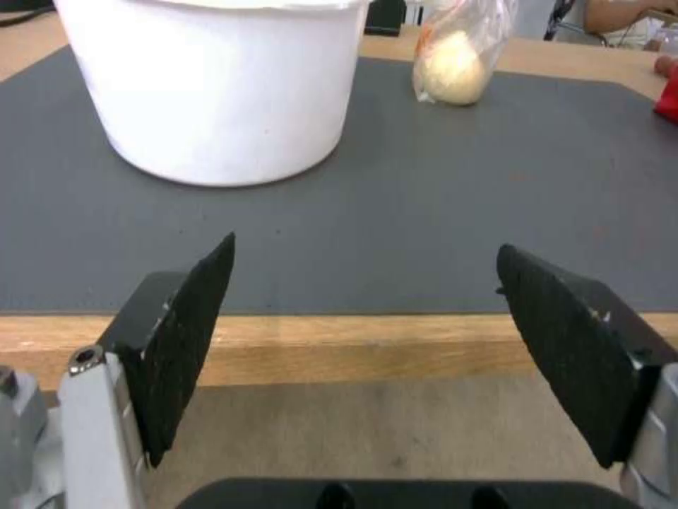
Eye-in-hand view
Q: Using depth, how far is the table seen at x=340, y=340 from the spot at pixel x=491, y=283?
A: 9.4 centimetres
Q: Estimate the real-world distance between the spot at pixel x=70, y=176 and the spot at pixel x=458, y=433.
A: 101.5 centimetres
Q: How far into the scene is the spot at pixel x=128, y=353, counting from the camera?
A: 7.6 centimetres
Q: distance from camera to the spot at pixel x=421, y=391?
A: 106.7 centimetres
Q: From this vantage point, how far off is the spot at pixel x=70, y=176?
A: 21.7 centimetres
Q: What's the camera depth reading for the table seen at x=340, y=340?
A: 16.0 centimetres
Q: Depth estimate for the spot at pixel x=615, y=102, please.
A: 45.9 centimetres
